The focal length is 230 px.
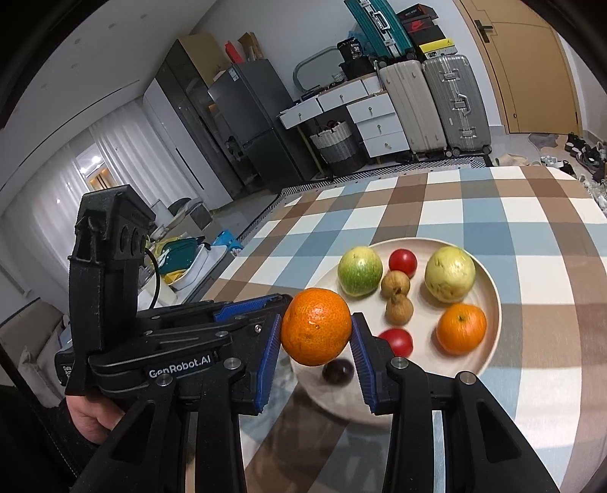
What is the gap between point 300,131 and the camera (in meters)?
1.90

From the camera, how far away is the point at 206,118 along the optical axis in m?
2.15

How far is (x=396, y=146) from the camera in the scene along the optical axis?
1542 mm

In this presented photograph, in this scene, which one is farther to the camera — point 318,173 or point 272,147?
point 318,173

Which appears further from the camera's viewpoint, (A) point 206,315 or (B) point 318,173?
(B) point 318,173

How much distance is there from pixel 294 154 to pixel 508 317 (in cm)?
219.8

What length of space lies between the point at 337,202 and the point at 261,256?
0.19 metres

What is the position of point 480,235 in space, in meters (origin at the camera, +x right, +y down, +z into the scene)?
(0.201, -0.033, 0.230)

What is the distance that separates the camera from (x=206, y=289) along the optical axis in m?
0.77

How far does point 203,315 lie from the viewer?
0.17 m

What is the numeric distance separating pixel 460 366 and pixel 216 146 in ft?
9.94

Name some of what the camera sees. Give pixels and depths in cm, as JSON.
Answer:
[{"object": "green guava", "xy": [359, 270], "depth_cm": 22.5}, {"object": "yellow guava", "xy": [450, 274], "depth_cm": 16.5}]

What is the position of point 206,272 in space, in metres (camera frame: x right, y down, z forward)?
(-0.393, 0.035, 0.785)

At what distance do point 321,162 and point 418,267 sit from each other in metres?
2.12

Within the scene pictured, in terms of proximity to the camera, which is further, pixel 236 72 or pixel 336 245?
pixel 236 72

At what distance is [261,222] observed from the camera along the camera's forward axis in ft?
6.43

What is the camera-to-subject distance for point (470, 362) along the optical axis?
13.5 centimetres

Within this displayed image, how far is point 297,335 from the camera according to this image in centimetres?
10.6
